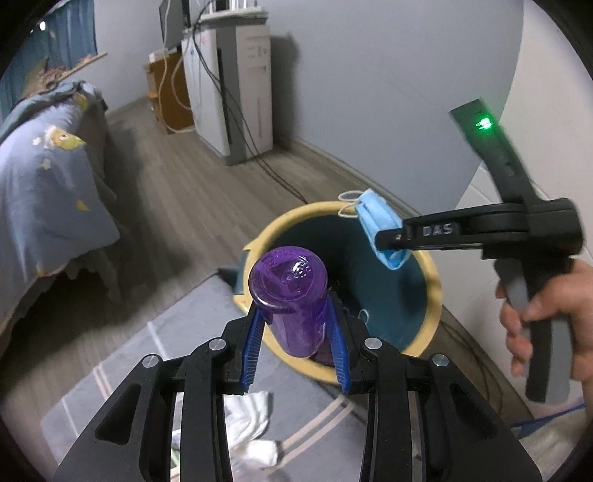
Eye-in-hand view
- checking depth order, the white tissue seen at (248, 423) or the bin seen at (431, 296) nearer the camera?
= white tissue
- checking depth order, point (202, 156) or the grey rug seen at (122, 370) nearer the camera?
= grey rug seen at (122, 370)
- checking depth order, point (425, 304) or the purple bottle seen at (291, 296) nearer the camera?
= purple bottle seen at (291, 296)
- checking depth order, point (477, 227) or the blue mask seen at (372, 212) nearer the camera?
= point (477, 227)
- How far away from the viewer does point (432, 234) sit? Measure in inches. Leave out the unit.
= 4.7
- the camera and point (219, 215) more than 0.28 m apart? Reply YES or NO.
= YES
